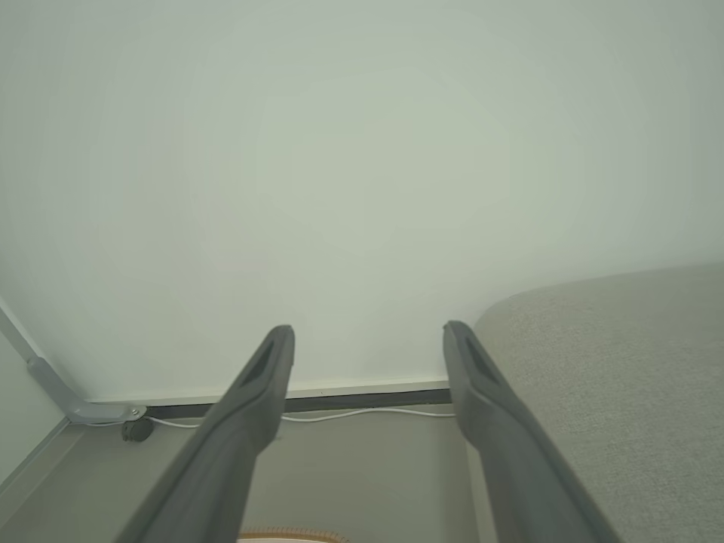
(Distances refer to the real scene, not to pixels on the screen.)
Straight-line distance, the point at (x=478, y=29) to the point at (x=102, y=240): 0.72 m.
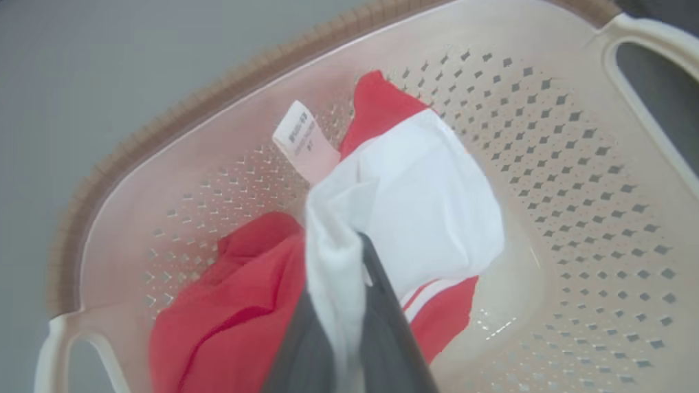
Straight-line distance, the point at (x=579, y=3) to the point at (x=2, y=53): 0.50 m.
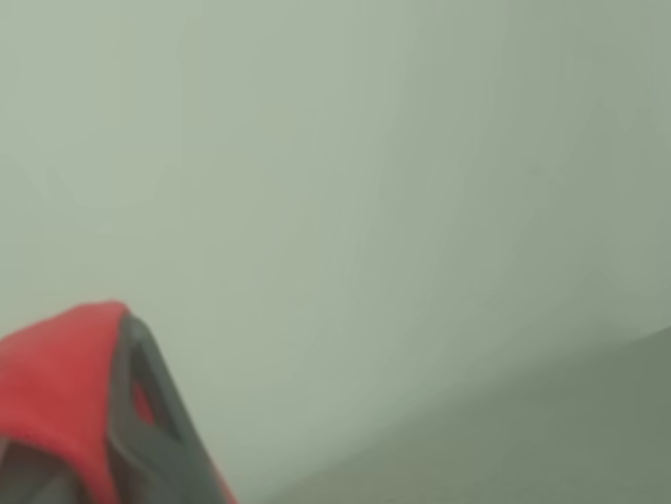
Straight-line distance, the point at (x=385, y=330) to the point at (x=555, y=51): 0.47 m.
